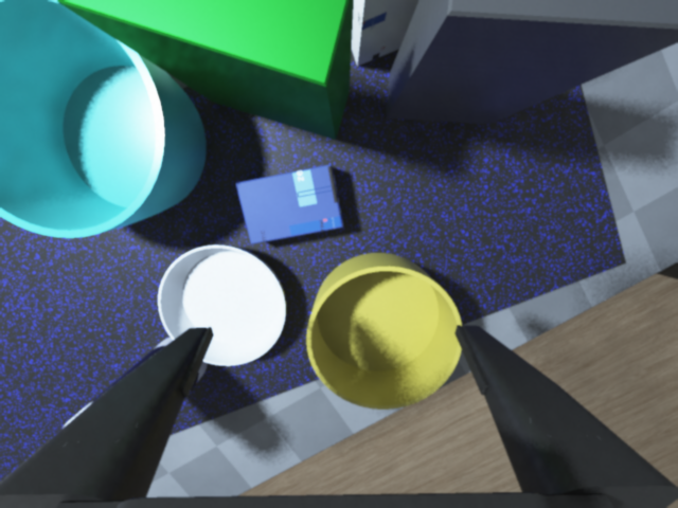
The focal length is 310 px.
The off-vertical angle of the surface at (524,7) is 90 degrees.
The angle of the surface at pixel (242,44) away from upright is 90 degrees.
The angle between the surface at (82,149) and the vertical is 90 degrees.
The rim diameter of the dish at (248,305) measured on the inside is 87 mm.
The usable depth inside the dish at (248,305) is 17 mm.
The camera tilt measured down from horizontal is 78 degrees.
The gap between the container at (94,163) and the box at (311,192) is 28 mm.
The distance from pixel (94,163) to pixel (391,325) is 242 mm.
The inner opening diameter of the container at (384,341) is 94 mm.
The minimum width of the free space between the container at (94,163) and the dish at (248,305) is 31 mm.
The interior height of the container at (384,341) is 40 mm.
